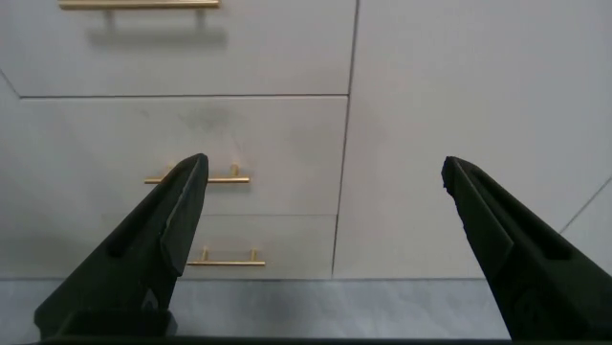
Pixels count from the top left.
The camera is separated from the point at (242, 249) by 23.7 inches.
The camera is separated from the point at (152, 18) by 11.9 inches.
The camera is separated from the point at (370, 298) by 28.5 inches.
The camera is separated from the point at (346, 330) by 26.8 inches.
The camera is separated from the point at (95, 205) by 20.0 inches.
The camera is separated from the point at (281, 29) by 12.2 inches.
